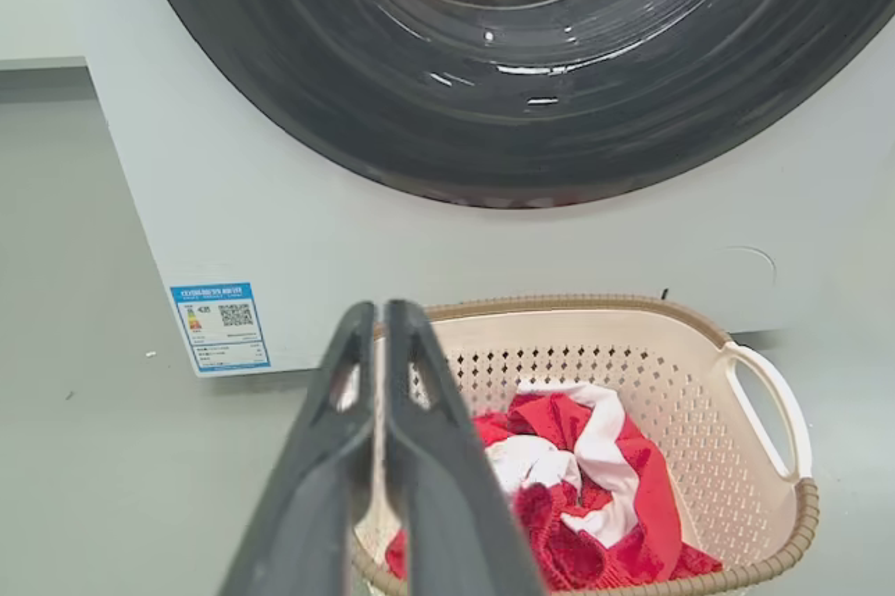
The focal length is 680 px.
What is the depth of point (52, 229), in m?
0.94
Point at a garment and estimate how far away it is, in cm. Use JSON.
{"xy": [580, 539], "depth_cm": 47.2}
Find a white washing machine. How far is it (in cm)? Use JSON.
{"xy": [519, 11], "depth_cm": 46.4}
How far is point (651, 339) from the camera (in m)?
0.54
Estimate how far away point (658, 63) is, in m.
0.46
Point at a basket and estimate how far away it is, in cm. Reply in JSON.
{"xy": [635, 345], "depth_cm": 55.2}
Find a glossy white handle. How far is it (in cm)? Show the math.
Pixel: (741, 356)
Endpoints: (738, 345), (808, 477)
Apparent size = √((808 - 738)² + (477 - 345)²) = 149 px
Physical size ≈ 10.4 cm
Distance = focal length × physical size / apparent size = 680 × 10.4 / 149 = 47.5 cm
